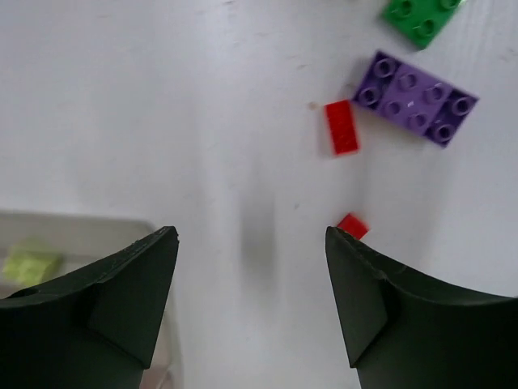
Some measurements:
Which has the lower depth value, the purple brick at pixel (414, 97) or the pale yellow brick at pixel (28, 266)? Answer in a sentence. The purple brick is nearer.
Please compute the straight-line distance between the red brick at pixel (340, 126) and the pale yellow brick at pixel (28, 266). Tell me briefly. Straight line: 27 centimeters.
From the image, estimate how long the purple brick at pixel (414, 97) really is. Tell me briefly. Somewhere around 6 centimeters.
